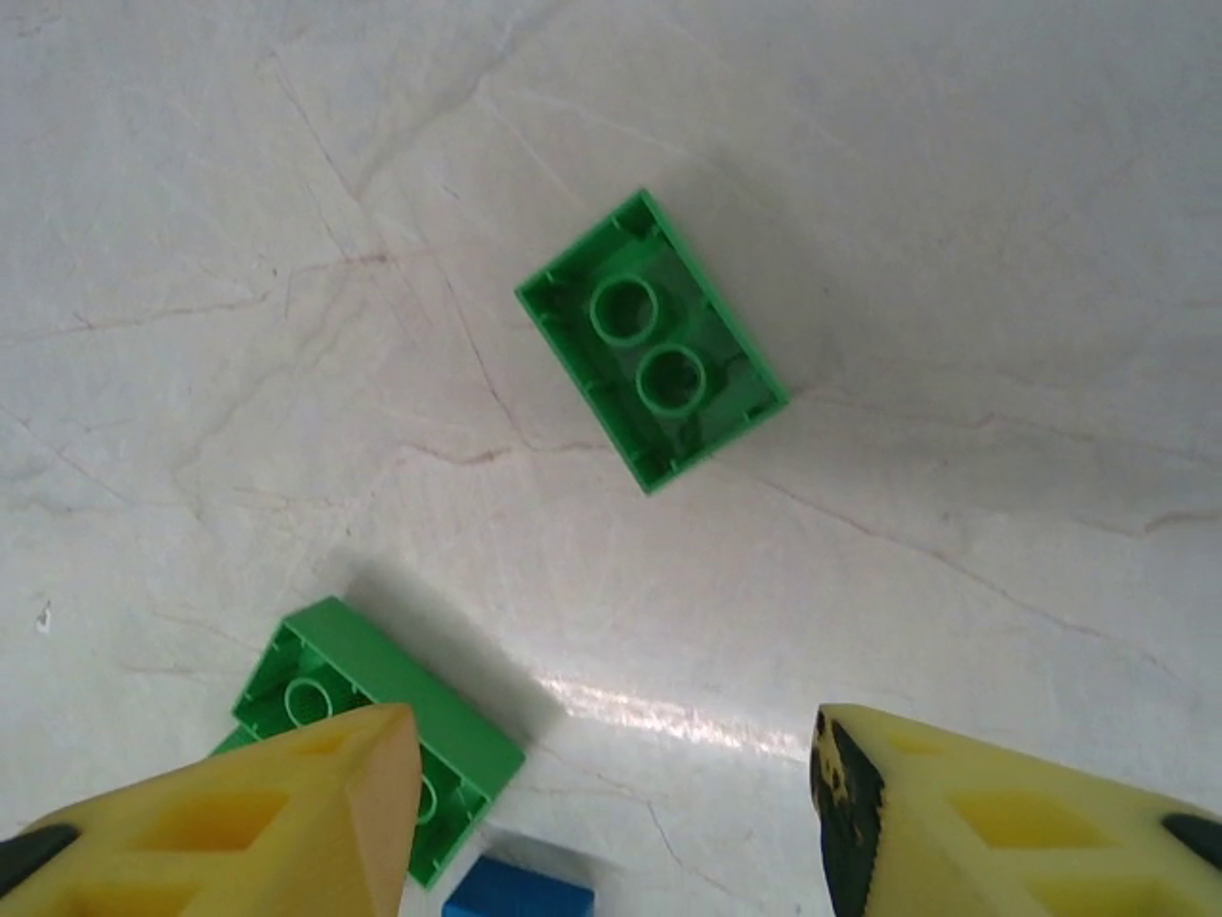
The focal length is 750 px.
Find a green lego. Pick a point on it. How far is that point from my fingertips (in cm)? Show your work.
Where the fingertips would meet: at (614, 744), depth ≈ 9.3 cm
Green lego: at (625, 306), depth ≈ 14.7 cm
Ahead = object depth − fingertip depth = 14.7 − 9.3 = 5.4 cm
Right of the fingertips ≈ 0.3 cm
Down from the fingertips ≈ -6.5 cm
Total distance = √(ahead² + right² + down²) = √(5.4² + 0.3² + (-6.5)²) = 8.5 cm
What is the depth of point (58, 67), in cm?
20.2
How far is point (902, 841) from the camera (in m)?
0.07
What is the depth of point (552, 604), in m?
0.18
